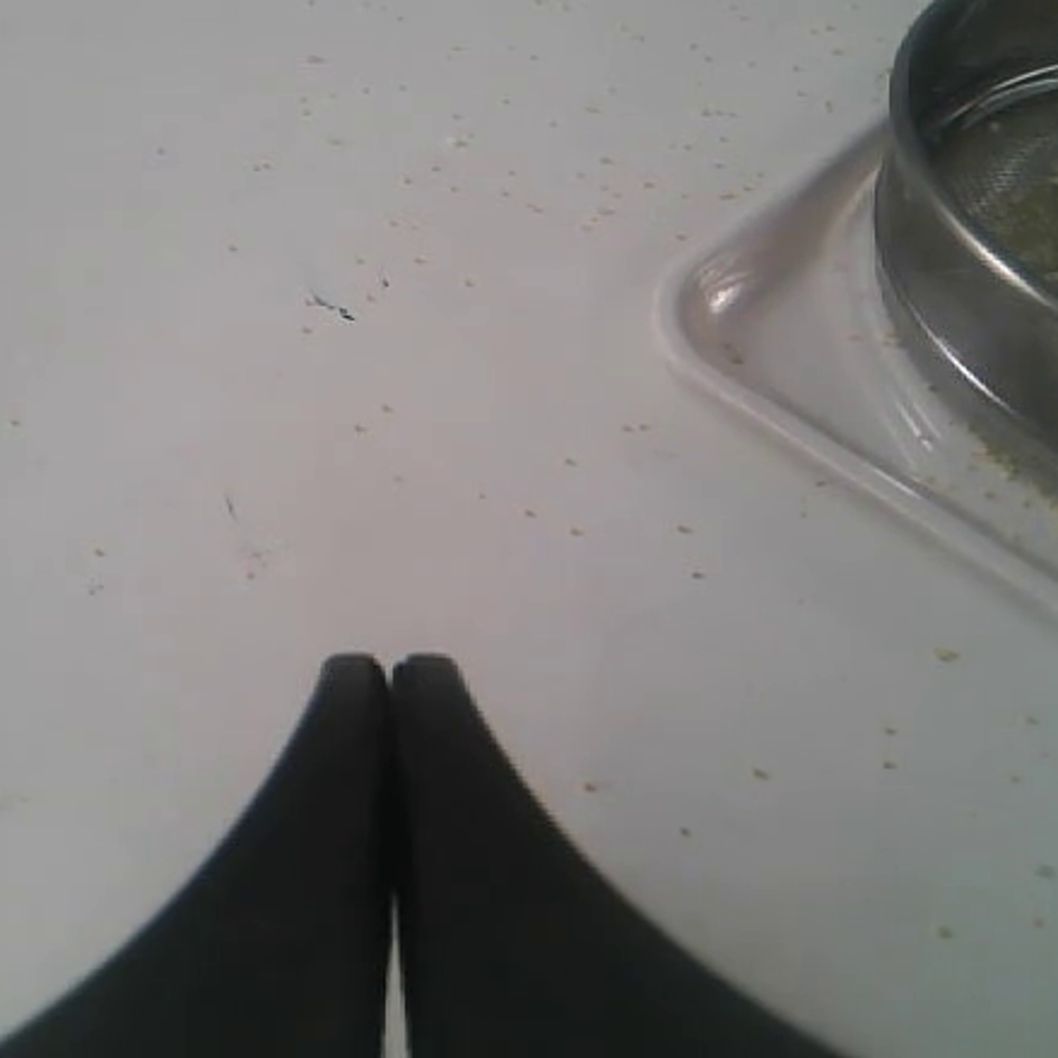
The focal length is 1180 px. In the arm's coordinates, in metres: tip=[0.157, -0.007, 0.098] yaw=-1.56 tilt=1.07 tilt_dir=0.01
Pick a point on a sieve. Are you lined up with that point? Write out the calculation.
Sieve: at (1013, 165)
Where the gripper would land if lowered straight down: (368, 1029)
Offset right in the picture ≈ 0.177 m
Offset up in the picture ≈ 0.218 m
Picture right, in the arm's axes = (cos(yaw), sin(yaw)) = (cos(-1.56), sin(-1.56)) = (0.011, -1.000)
Picture up, in the arm's axes = (-sin(yaw), cos(yaw)) = (1.000, 0.011)
Move = offset right × picture right + offset up × picture up = 0.177 × (0.011, -1.000) + 0.218 × (1.000, 0.011) = (0.220, -0.175) m
New position = tip + move = (0.157, -0.007) + (0.220, -0.175) = (0.377, -0.182) m
Length of the move = √(0.220² + (-0.175)²) = 0.281 m
Lined up (within 0.02 m)? 0.281 ≥ 0.02, so no
